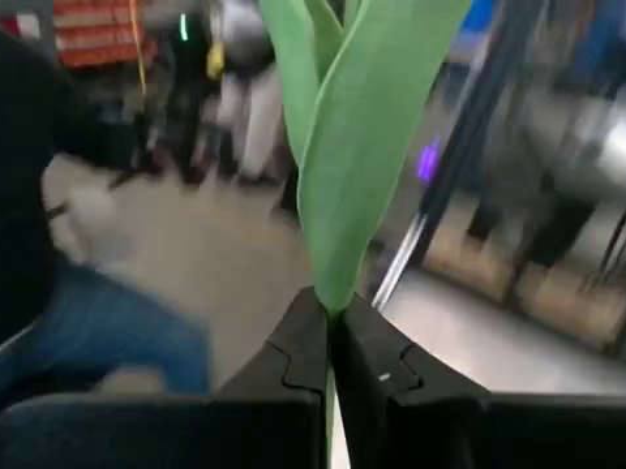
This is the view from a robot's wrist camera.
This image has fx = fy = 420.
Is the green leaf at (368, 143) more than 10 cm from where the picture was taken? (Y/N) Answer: N
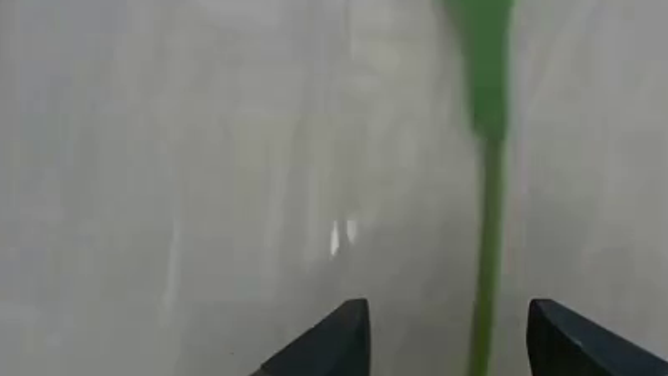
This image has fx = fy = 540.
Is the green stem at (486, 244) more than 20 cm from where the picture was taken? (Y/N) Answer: N
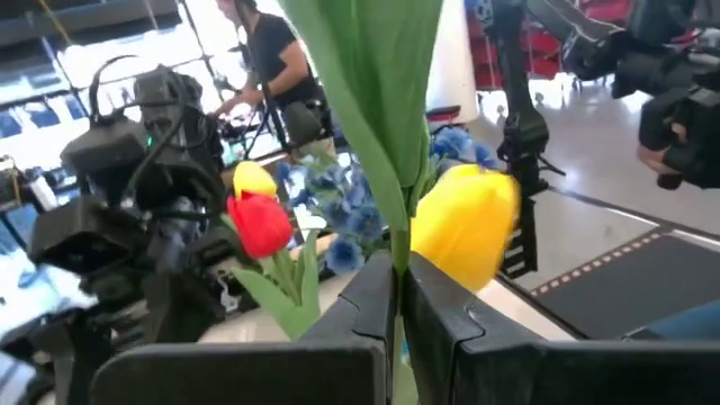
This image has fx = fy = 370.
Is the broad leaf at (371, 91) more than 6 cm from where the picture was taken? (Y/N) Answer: Y
